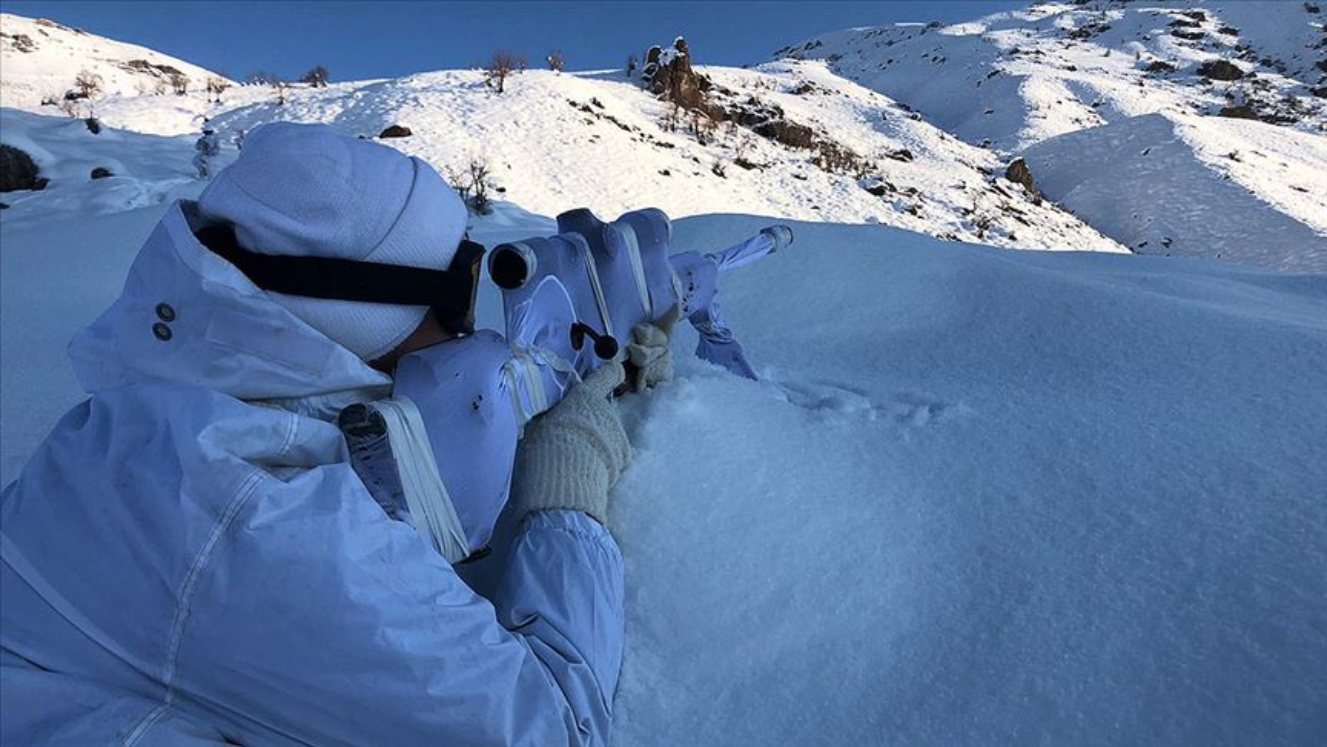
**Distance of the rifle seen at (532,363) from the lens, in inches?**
Approx. 37.6 inches

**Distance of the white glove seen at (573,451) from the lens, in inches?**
Approx. 34.7 inches

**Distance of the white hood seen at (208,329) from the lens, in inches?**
Approx. 25.4 inches

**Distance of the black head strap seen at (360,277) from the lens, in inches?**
Approx. 28.0 inches

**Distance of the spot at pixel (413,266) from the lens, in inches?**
Approx. 29.7 inches

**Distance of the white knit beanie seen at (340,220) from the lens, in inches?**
Approx. 27.3 inches

